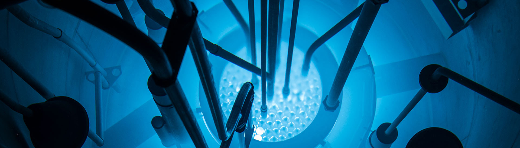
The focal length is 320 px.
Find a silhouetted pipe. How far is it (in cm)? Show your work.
Location: (60, 37)
Edge pixels: (11, 6), (119, 88)
Size in pixels = √((119 - 11)² + (88 - 6)²) = 136 px
Actual size ≈ 108.4 cm
Distance from the camera = focal length × actual size / size in pixels = 320 × 108.4 / 136 = 255.1 cm
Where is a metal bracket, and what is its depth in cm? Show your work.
Location: (109, 76)
Edge pixels: (85, 78), (120, 73)
Size in pixels = √((120 - 85)² + (78 - 73)²) = 35 px
Actual size ≈ 37.0 cm
Distance from the camera = focal length × actual size / size in pixels = 320 × 37.0 / 35 = 338.3 cm
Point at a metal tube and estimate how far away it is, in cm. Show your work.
Location: (328, 36)
Edge pixels: (301, 73), (363, 2)
Size in pixels = √((363 - 301)² + (73 - 2)²) = 94 px
Actual size ≈ 99.2 cm
Distance from the camera = focal length × actual size / size in pixels = 320 × 99.2 / 94 = 337.7 cm
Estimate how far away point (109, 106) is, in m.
3.33
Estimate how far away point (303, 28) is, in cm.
426.5
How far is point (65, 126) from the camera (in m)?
2.37
